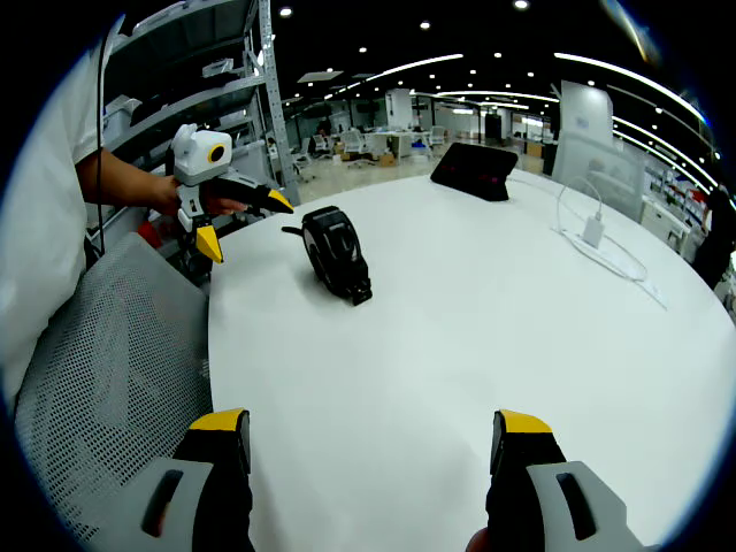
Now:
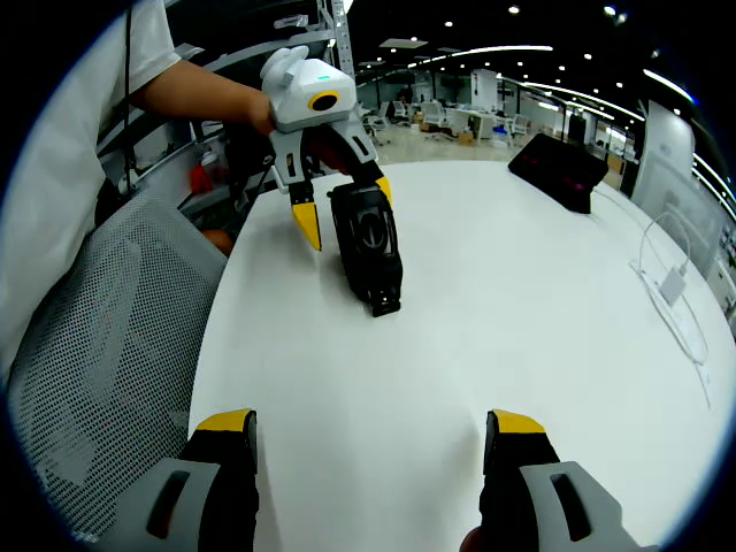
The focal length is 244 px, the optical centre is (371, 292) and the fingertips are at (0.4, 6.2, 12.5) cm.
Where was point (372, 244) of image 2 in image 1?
[344, 249]
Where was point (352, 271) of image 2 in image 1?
[330, 275]
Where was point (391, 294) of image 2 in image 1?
[363, 286]
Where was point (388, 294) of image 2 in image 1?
[361, 287]
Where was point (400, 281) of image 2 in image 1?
[367, 276]
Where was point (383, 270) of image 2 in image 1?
[354, 269]
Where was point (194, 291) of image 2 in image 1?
[184, 326]
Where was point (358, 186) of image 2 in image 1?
[325, 210]
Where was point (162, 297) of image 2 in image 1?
[158, 332]
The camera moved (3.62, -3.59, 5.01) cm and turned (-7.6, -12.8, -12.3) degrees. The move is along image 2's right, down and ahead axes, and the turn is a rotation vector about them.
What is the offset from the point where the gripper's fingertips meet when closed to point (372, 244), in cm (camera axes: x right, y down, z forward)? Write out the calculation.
In image 1: (344, 249)
Lens distortion: small
With the camera's turn undone = (344, 249) rotated by (7.6, 12.8, 12.3) degrees = (412, 215)
Parallax in x = 412 − 372 = 40 px
Pixels from centre = 412 − 371 = 41 px
Depth = (focal length × move right − pixels from centre × move ahead) ÷ parallax = (244 × 3.62 − 41 × 5.01) ÷ 40 = (883.28 − 205.41) ÷ 40 = 677.87 ÷ 40 = 16.9 cm
Right of the camera = (x − centre x) × depth ÷ focal length = (372 − 371) × 16.9 ÷ 244 = 0.1 cm
Down from the camera = (y − centre y) × depth ÷ focal length = (244 − 292) × 16.9 ÷ 244 = -3.3 cm
Offset = (right, down, depth) − fingertips = (0.1, -3.3, 16.9) − (0.4, 6.2, 12.5) = (-0.3, -9.5, 4.4) cm
Would the fingertips close on that exact spot? no
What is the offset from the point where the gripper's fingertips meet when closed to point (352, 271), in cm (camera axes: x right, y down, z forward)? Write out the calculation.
In image 1: (330, 275)
Lens distortion: small
With the camera's turn undone = (330, 275) rotated by (7.6, 12.8, 12.3) degrees = (392, 240)
Parallax in x = 392 − 352 = 40 px
Pixels from centre = 392 − 371 = 21 px
Depth = (focal length × move right − pixels from centre × move ahead) ÷ parallax = (244 × 3.62 − 21 × 5.01) ÷ 40 = (883.28 − 105.21) ÷ 40 = 778.07 ÷ 40 = 19.5 cm
Right of the camera = (x − centre x) × depth ÷ focal length = (352 − 371) × 19.5 ÷ 244 = -1.5 cm
Down from the camera = (y − centre y) × depth ÷ focal length = (271 − 292) × 19.5 ÷ 244 = -1.7 cm
Offset = (right, down, depth) − fingertips = (-1.5, -1.7, 19.5) − (0.4, 6.2, 12.5) = (-1.9, -7.9, 7.0) cm
Would the fingertips close on that exact spot? no
